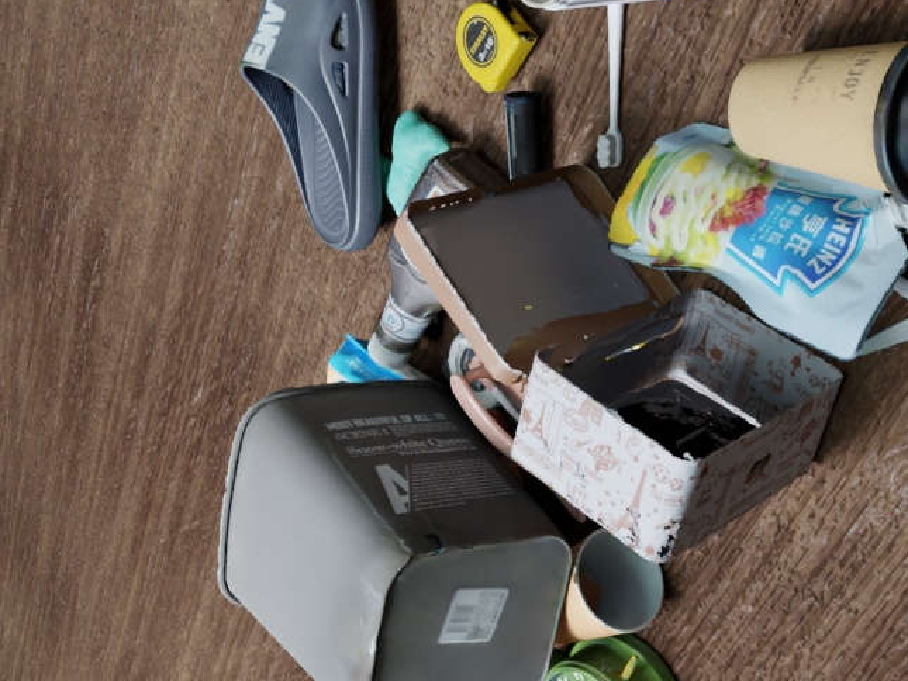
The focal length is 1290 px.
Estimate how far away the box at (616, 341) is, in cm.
82.0
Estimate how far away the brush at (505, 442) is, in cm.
94.4
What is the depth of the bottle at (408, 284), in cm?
100.7
